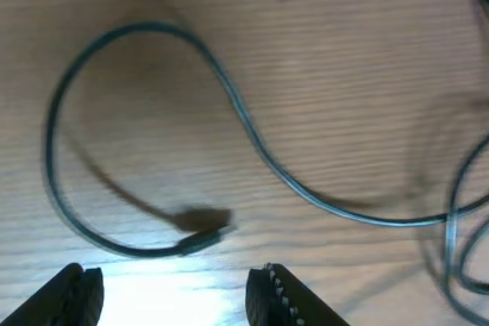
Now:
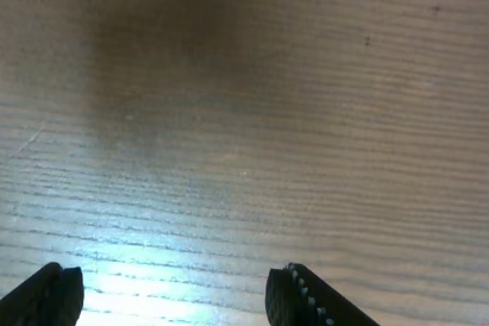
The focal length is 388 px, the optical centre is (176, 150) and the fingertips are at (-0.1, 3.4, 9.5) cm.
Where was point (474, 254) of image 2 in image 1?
[379, 197]
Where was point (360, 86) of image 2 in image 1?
[237, 75]
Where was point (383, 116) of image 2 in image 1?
[263, 95]
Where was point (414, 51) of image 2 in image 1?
[275, 37]
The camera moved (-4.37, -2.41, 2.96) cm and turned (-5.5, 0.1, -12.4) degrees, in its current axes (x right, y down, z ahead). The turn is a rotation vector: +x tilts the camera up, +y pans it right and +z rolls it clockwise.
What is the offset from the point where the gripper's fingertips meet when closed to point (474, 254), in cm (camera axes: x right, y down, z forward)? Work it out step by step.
In image 1: (379, 197)
Lens distortion: small
With the camera's turn undone = (379, 197) rotated by (5.5, -0.1, 12.4) degrees = (365, 202)
Shift in x = 365 - 474 = -109 px
Pixels from centre = 365 - 176 = 189 px
Depth = (focal length * move right - pixels from centre * move ahead) / shift = (388 * (-4.37) - 189 * 2.96) / (-109) = (-1695.56 - 559.44) / (-109) = -2255 / (-109) = 20.7 cm
Right of the camera: about 16.1 cm
Down from the camera: about 5.6 cm
Offset = (right, down, depth) - fingertips = (16.1, 5.6, 20.7) - (-0.1, 3.4, 9.5) = (16.2, 2.2, 11.2) cm
Is that point where the fingertips would close? no
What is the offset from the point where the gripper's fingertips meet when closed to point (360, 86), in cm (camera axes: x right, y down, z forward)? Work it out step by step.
In image 1: (237, 75)
Lens distortion: small
With the camera's turn undone = (237, 75) rotated by (5.5, -0.1, 12.4) degrees = (257, 51)
Shift in x = 257 - 360 = -103 px
Pixels from centre = 257 - 176 = 81 px
Depth = (focal length * move right - pixels from centre * move ahead) / shift = (388 * (-4.37) - 81 * 2.96) / (-103) = (-1695.56 - 239.76) / (-103) = -1935.32 / (-103) = 18.8 cm
Right of the camera = (x - centre x) * depth / focal length = (360 - 176) * 18.8 / 388 = 8.9 cm
Down from the camera = (y - centre y) * depth / focal length = (86 - 150) * 18.8 / 388 = -3.1 cm
Offset = (right, down, depth) - fingertips = (8.9, -3.1, 18.8) - (-0.1, 3.4, 9.5) = (9.0, -6.5, 9.3) cm
Is that point where the fingertips would close? no
